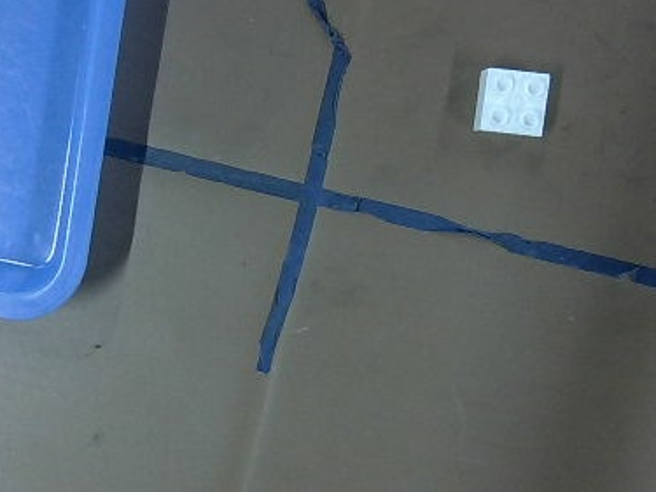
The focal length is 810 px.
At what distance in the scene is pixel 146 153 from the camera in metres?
0.429

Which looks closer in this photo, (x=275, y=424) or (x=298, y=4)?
(x=298, y=4)

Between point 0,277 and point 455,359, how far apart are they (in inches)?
9.76

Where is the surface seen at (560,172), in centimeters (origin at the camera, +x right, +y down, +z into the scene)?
(12.4, -3.9, 43.3)

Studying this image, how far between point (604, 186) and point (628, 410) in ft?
0.409

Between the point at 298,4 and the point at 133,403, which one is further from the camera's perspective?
the point at 133,403

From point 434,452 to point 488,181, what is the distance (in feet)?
0.502

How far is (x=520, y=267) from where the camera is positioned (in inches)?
17.30

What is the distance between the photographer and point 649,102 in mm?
428

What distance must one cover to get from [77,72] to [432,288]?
222mm

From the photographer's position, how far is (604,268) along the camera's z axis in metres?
0.440

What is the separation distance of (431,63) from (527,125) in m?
0.060

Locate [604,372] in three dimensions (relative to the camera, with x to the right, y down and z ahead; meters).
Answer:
(0.151, 0.069, 0.447)

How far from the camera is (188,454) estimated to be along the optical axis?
45.1cm

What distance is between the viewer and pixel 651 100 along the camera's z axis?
1.405ft

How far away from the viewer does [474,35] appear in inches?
16.65

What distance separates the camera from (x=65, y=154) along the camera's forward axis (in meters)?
0.429

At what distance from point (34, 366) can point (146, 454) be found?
0.258 ft

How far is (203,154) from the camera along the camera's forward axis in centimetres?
43.0

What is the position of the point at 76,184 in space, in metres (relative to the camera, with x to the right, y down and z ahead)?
(-0.127, -0.031, 0.403)
